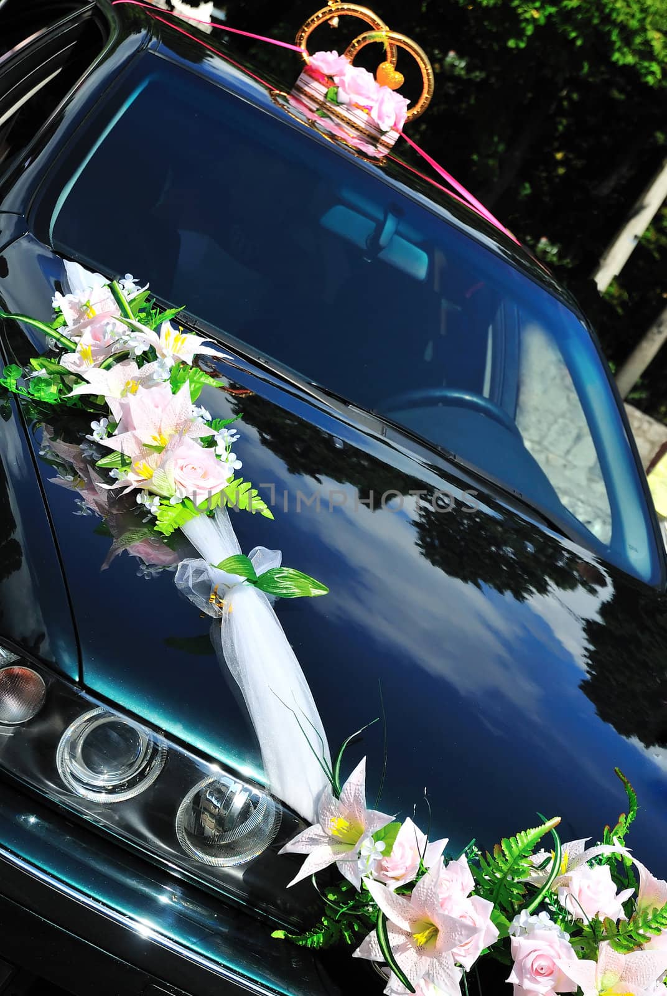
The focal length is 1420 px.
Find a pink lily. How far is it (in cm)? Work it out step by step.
Location: (338, 831)
Opposite edges: (293, 884), (366, 759)
Size in pixels = sqrt((366 - 293)**2 + (884 - 759)**2) = 145 px
Actual size ~ 17.7 cm
Distance = focal length * actual size / size in pixels = 1420 * 17.7 / 145 = 173.3 cm
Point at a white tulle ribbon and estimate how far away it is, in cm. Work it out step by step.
Location: (259, 662)
Opposite edges: (202, 515), (313, 820)
Size in pixels = sqrt((313 - 202)**2 + (820 - 515)**2) = 325 px
Actual size ~ 42.6 cm
Distance = focal length * actual size / size in pixels = 1420 * 42.6 / 325 = 186.1 cm
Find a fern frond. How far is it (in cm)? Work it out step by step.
Location: (509, 866)
Opposite edges: (488, 899), (554, 817)
Size in pixels = sqrt((554 - 488)**2 + (899 - 817)**2) = 105 px
Actual size ~ 12.8 cm
Distance = focal length * actual size / size in pixels = 1420 * 12.8 / 105 = 173.1 cm
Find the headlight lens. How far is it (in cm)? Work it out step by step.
Location: (109, 757)
Opposite edges: (58, 750), (163, 765)
Size in pixels = sqrt((163 - 58)**2 + (765 - 750)**2) = 106 px
Actual size ~ 13.2 cm
Distance = focal length * actual size / size in pixels = 1420 * 13.2 / 106 = 176.8 cm
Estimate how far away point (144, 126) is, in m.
2.74
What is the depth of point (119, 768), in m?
1.75
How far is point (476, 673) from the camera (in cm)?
203.5
